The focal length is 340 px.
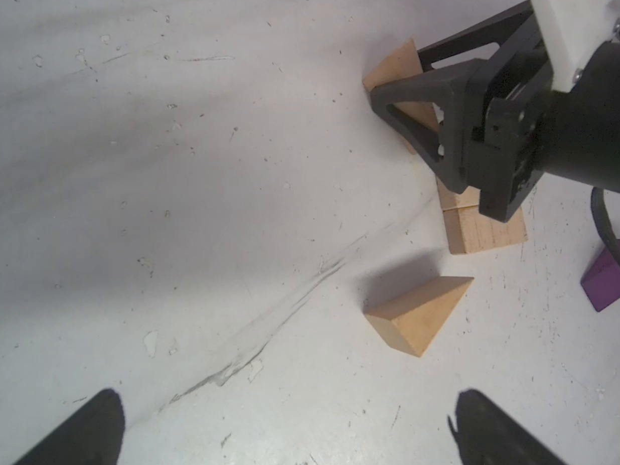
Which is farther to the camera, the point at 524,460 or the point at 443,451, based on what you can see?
the point at 443,451

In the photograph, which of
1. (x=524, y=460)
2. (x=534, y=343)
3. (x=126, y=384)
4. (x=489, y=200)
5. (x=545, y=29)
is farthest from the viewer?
(x=534, y=343)

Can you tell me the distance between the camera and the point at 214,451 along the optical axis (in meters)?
0.174

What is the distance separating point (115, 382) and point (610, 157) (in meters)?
0.246

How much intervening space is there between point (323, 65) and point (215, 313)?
0.524 feet

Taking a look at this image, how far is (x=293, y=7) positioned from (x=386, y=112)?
8.8 centimetres

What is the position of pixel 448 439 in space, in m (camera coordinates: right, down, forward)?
(0.088, 0.124, 0.228)

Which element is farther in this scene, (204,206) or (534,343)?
(534,343)

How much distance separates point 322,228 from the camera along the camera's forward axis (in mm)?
208

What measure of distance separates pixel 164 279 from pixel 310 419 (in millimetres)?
109

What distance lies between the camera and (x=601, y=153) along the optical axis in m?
0.156

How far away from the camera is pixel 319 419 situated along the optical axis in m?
0.196

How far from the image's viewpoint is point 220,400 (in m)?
0.177

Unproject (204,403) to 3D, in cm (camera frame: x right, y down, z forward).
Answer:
(-5.5, 8.2, 17.5)

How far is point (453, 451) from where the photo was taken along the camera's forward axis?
0.750 feet

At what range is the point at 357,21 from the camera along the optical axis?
233mm

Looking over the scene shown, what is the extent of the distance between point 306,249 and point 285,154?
55 millimetres

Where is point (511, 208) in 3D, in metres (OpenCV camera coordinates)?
(0.108, -0.012, 0.187)

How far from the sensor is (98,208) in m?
0.163

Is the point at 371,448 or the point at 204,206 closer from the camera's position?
the point at 204,206

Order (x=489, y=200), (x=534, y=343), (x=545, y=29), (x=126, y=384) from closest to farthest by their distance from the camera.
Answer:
(x=545, y=29) → (x=126, y=384) → (x=489, y=200) → (x=534, y=343)

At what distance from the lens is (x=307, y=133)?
0.690 feet
